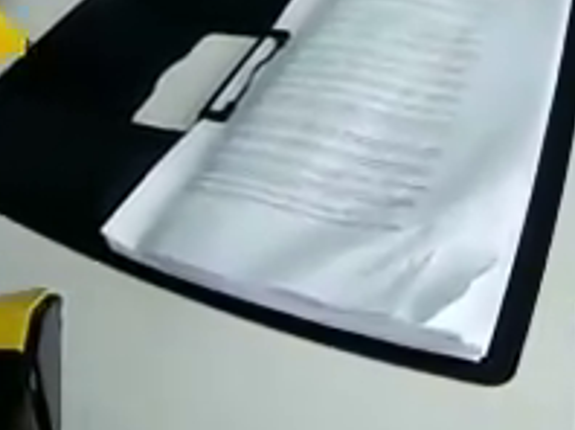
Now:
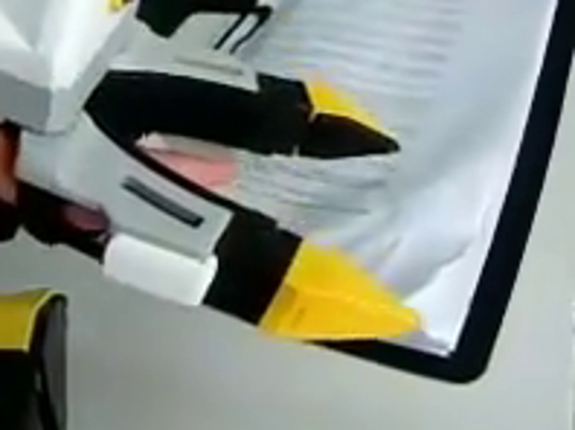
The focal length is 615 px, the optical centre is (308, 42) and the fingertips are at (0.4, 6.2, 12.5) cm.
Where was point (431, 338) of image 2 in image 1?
[463, 344]
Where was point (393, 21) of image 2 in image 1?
[411, 49]
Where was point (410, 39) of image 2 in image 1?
[429, 66]
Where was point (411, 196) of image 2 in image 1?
[440, 213]
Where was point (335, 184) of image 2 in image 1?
[367, 202]
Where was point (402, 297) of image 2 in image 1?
[436, 308]
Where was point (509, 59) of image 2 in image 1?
[524, 86]
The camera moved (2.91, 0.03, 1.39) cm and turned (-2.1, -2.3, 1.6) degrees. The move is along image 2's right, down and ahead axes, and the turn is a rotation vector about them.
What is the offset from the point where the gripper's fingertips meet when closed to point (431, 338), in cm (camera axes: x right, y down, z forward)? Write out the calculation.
Match in image 1: (463, 344)
Lens distortion: too large to triangulate
Depth by eye ≈ 21.3 cm
Right of the camera ≈ 4.7 cm
Down from the camera ≈ 11.4 cm
Offset = (right, down, depth) - fingertips = (4.7, 11.4, 21.3) - (0.4, 6.2, 12.5) = (4.3, 5.2, 8.8) cm
If I closed now, would that point be between the fingertips? no
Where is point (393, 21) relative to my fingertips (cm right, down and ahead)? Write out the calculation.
Match in image 1: (411, 49)
Lens distortion: small
Corrected for the turn = (411, 49) rotated by (2.1, 2.3, -1.6) degrees = (436, 23)
Shift in x = 436 - 393 = 43 px
Pixels from centre = 436 - 308 = 128 px
Depth = (focal length * move right - pixels from centre * move ahead) / shift = (615 * 2.91 - 128 * 1.39) / 43 = (1789.65 - 177.92) / 43 = 1611.73 / 43 = 37.5 cm
Right of the camera = (x - centre x) * depth / focal length = (393 - 308) * 37.5 / 615 = 5.2 cm
Down from the camera = (y - centre y) * depth / focal length = (21 - 42) * 37.5 / 615 = -1.3 cm
Offset = (right, down, depth) - fingertips = (5.2, -1.3, 37.5) - (0.4, 6.2, 12.5) = (4.8, -7.5, 25.0) cm
If I closed now, would that point be between the fingertips? no
